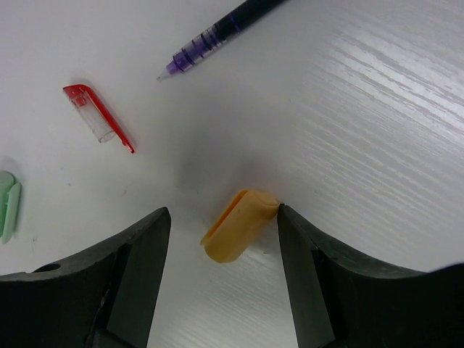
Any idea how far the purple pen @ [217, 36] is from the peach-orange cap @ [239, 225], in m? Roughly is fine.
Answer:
0.09 meters.
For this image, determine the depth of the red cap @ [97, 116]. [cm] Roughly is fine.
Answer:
16 centimeters.
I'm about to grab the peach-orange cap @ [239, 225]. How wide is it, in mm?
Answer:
22 millimeters.
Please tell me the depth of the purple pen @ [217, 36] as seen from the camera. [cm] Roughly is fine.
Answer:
13 centimeters.
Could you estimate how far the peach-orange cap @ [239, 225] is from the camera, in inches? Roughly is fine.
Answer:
6 inches.
